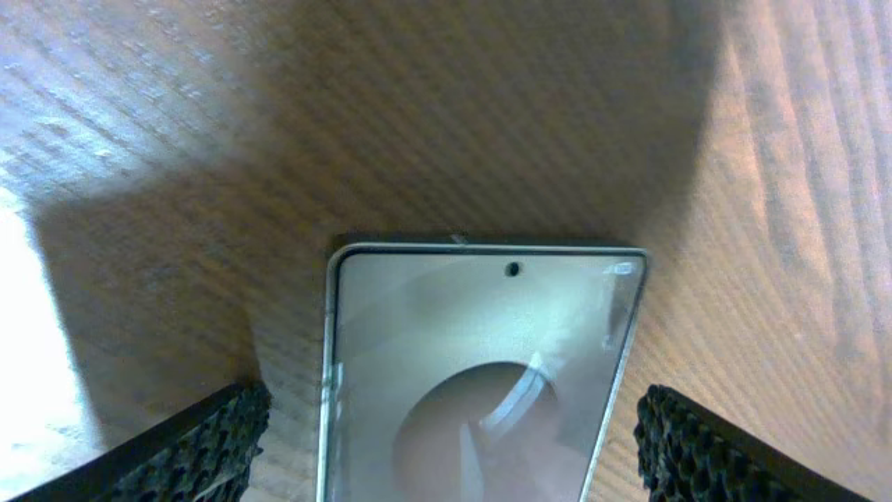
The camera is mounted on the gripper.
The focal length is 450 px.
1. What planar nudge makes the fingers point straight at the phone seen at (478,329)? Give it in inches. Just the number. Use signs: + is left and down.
(-0.3, -0.3)
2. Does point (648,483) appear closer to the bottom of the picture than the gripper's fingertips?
yes
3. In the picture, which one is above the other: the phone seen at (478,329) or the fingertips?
the phone seen at (478,329)
